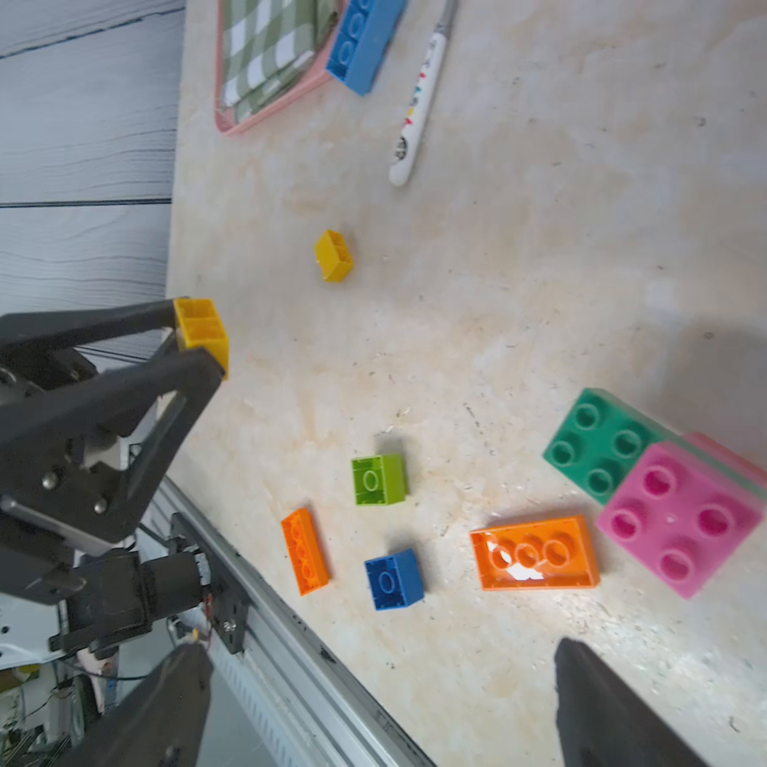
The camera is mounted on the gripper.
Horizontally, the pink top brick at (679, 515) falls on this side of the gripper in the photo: right
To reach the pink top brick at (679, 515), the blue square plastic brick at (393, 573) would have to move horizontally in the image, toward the right.
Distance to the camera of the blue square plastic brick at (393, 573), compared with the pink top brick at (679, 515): farther.
